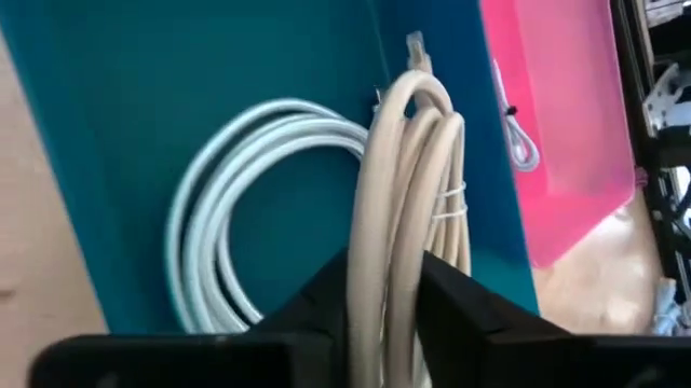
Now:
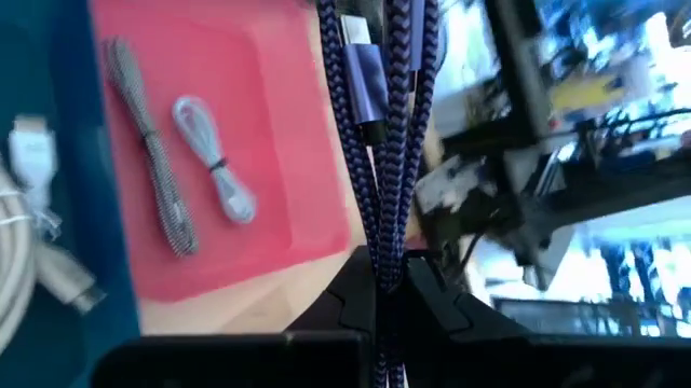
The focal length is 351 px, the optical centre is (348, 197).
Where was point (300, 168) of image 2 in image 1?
[557, 105]
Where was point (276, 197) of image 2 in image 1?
[533, 140]
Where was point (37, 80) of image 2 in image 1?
[372, 43]
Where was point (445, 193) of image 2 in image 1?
[667, 114]
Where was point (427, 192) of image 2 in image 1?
[649, 115]
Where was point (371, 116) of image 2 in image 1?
moved
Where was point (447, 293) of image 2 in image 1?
on the gripper
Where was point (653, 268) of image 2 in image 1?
out of view
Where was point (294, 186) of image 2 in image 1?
[548, 126]
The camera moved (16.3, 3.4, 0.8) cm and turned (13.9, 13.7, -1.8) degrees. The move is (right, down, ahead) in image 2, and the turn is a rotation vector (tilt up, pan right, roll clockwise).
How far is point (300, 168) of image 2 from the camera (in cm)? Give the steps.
Match in image 1: (557, 105)
Lens distortion: small
With the camera's turn undone = (557, 105) rotated by (-13.9, -13.7, 1.8) degrees = (453, 202)
Shift in x = 453 − 300 = 153 px
Pixels from centre = 453 − 348 = 105 px
Depth = (focal length × move right − pixels from centre × move ahead) / shift = (351 × 16.3 − 105 × 0.8) / 153 = (5721.3 − 84) / 153 = 5637.3 / 153 = 36.8 cm
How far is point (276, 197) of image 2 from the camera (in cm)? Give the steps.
Match in image 1: (533, 140)
Lens distortion: small
With the camera's turn undone = (533, 140) rotated by (-13.9, -13.7, 1.8) degrees = (435, 231)
Shift in x = 435 − 276 = 159 px
Pixels from centre = 435 − 348 = 87 px
Depth = (focal length × move right − pixels from centre × move ahead) / shift = (351 × 16.3 − 87 × 0.8) / 159 = (5721.3 − 69.6) / 159 = 5651.7 / 159 = 35.5 cm
